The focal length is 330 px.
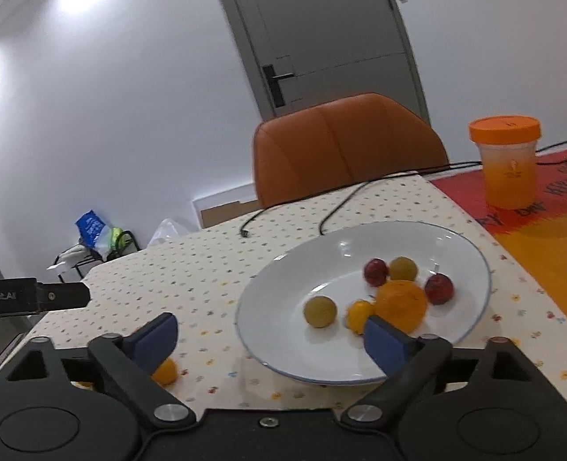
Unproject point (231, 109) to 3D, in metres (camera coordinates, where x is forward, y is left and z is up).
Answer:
(1.656, 0.269, 0.637)

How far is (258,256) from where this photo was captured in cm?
44.4

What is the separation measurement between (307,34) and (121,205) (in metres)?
1.459

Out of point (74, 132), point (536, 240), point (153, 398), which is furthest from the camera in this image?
point (74, 132)

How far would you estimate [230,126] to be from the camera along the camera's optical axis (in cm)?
169.1

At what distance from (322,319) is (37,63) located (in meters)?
2.364

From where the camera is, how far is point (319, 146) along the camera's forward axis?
28.81 inches

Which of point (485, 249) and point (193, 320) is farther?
point (193, 320)

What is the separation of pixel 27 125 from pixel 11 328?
1.670 m

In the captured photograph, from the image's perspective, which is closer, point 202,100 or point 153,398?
point 153,398

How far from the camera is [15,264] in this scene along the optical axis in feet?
6.896

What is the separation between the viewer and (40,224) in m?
1.950

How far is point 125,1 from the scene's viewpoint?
1397 mm

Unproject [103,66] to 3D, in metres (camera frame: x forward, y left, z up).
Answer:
(1.550, 1.034, 0.964)

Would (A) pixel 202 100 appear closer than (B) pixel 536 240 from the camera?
No

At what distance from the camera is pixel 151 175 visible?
179.7cm

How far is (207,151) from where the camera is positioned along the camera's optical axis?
68.63 inches

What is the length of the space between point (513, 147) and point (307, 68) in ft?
4.719

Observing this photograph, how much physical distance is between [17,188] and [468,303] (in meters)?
2.676

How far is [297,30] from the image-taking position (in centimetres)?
147.2

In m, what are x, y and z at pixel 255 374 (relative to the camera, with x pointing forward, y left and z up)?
(0.244, 0.021, -0.113)

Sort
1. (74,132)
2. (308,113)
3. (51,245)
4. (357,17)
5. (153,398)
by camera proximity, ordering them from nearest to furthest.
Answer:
(153,398)
(308,113)
(357,17)
(74,132)
(51,245)

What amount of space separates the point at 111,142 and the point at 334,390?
1947 mm
